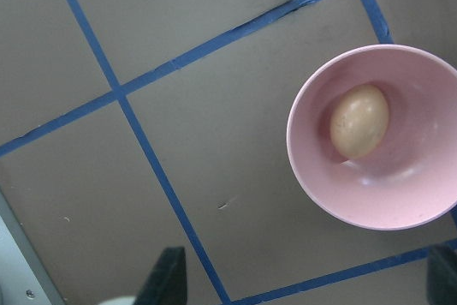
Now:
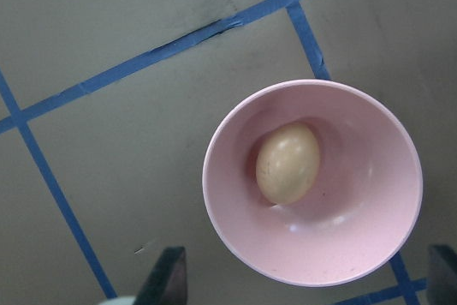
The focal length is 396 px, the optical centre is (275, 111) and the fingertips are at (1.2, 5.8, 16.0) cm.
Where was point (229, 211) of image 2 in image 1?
[309, 166]
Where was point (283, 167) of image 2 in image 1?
[355, 126]
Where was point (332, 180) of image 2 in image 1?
[398, 139]
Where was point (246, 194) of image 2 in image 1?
[321, 152]
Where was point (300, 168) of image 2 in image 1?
[371, 127]
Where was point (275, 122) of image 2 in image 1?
[347, 86]
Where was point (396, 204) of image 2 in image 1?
out of view
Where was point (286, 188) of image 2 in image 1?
[357, 145]
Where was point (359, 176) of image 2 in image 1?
[424, 133]
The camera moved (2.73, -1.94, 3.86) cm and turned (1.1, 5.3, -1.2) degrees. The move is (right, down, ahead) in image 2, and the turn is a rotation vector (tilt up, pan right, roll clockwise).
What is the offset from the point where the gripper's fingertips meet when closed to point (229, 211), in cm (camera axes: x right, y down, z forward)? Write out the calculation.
Match in image 1: (309, 166)
Lens distortion: small
With the camera's turn undone = (309, 166) rotated by (-1.1, -5.3, 1.2) degrees = (271, 174)
Disparity in x = 271 - 229 = 42 px
Pixels from centre = 271 - 275 = -4 px
Depth = (focal length * move right - pixels from centre * move ahead) / disparity = (396 * 2.73 - (-4) * 3.86) / 42 = (1081.08 - (-15.44)) / 42 = 1096.52 / 42 = 26.1 cm
Right of the camera = (x - centre x) * depth / focal length = (229 - 275) * 26.1 / 396 = -3.0 cm
Down from the camera = (y - centre y) * depth / focal length = (211 - 111) * 26.1 / 396 = 6.6 cm
From the fingertips = (right, down, depth) - fingertips = (-3.0, 6.6, 26.1) - (1.2, 5.8, 16.0) = (-4.2, 0.8, 10.1) cm
Would closing now pinch that exact spot? no
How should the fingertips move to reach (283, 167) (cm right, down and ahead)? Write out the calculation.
Match in image 1: (355, 126)
Lens distortion: small
With the camera's turn undone = (355, 126) rotated by (-1.1, -5.3, 1.2) degrees = (317, 135)
Disparity in x = 317 - 283 = 34 px
Pixels from centre = 317 - 275 = 42 px
Depth = (focal length * move right - pixels from centre * move ahead) / disparity = (396 * 2.73 - 42 * 3.86) / 34 = (1081.08 - 162.12) / 34 = 918.96 / 34 = 27.0 cm
Right of the camera = (x - centre x) * depth / focal length = (283 - 275) * 27.0 / 396 = 0.5 cm
Down from the camera = (y - centre y) * depth / focal length = (167 - 111) * 27.0 / 396 = 3.8 cm
From the fingertips = (right, down, depth) - fingertips = (0.5, 3.8, 27.0) - (1.2, 5.8, 16.0) = (-0.7, -2.0, 11.0) cm
Would closing now pinch that exact spot? no
